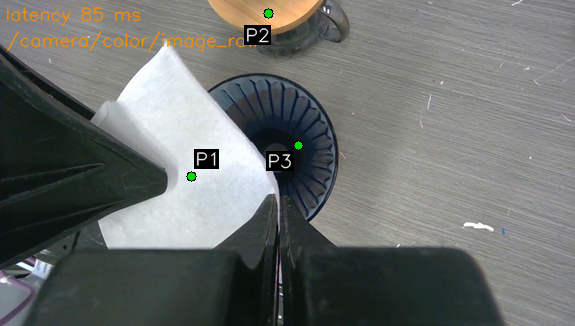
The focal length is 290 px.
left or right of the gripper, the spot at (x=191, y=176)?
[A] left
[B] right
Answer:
A
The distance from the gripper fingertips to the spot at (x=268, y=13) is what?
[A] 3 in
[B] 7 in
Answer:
B
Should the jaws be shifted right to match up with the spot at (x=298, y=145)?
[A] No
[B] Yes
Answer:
B
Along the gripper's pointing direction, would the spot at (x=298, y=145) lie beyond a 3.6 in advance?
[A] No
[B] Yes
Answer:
A
